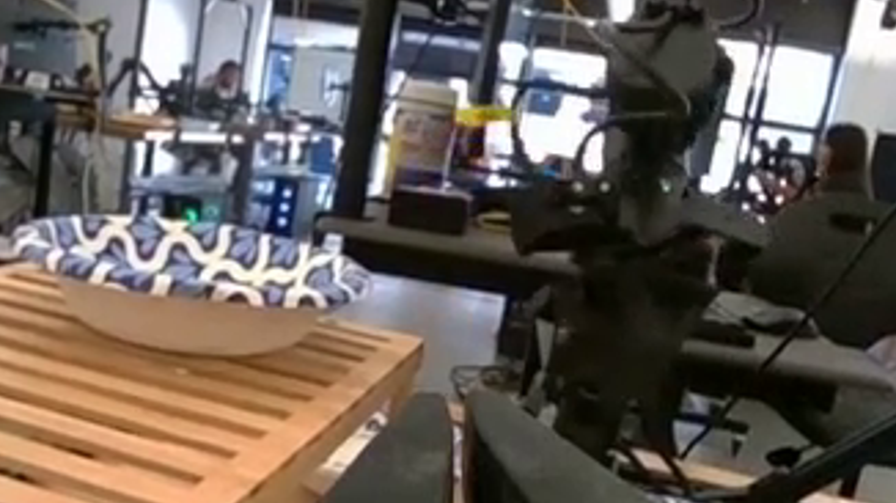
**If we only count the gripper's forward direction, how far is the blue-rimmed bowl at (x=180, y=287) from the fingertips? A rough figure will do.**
26 centimetres ahead.

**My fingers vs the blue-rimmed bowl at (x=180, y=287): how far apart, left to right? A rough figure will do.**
10 centimetres to the left, roughly.

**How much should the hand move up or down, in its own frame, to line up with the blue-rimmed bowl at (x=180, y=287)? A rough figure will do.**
Go 8 centimetres down.

